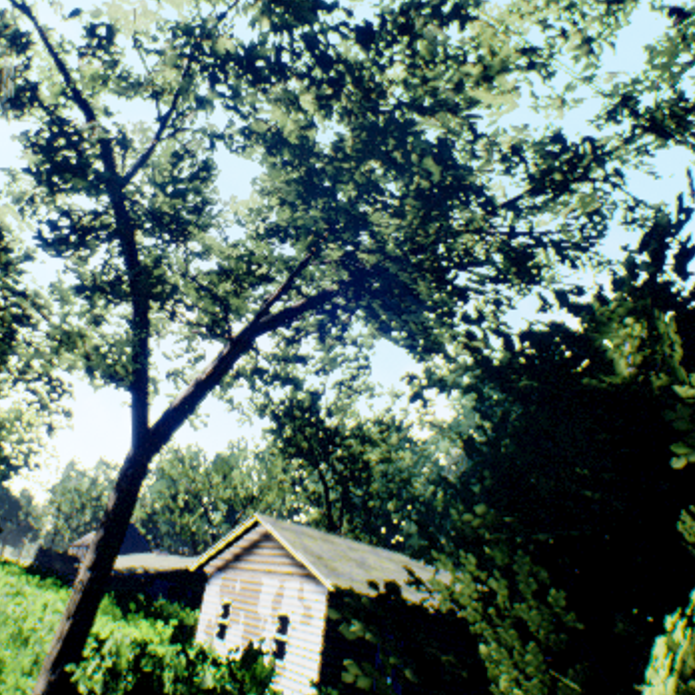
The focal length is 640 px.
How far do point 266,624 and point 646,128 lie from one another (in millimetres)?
21651

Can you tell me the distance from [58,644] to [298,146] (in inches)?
311

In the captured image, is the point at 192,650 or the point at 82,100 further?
the point at 192,650

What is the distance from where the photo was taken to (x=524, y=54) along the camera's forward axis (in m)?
10.2

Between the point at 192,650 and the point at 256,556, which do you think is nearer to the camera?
the point at 192,650

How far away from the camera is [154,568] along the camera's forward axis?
4946 centimetres

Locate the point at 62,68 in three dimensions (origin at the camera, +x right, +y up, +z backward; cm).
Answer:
(-429, 420, -860)

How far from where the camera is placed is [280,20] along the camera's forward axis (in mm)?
5764

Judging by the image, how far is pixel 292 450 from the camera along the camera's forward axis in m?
55.3

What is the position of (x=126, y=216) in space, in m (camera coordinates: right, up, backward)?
(-3.65, 2.16, -9.97)

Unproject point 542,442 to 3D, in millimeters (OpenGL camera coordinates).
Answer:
(1117, -519, -4243)

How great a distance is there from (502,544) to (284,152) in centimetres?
498

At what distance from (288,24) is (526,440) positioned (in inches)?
167

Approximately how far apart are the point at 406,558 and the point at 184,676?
78.5 ft

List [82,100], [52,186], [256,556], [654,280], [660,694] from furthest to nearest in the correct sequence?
1. [256,556]
2. [82,100]
3. [52,186]
4. [654,280]
5. [660,694]

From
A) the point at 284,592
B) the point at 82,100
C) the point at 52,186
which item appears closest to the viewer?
the point at 52,186

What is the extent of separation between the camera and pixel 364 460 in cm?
5615

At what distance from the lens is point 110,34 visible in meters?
7.59

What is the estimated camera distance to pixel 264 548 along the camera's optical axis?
27011 mm

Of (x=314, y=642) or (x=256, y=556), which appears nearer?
(x=314, y=642)

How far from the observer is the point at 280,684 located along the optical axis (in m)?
23.3

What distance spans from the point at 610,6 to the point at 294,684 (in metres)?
21.1

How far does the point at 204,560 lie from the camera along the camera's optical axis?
30.4 meters
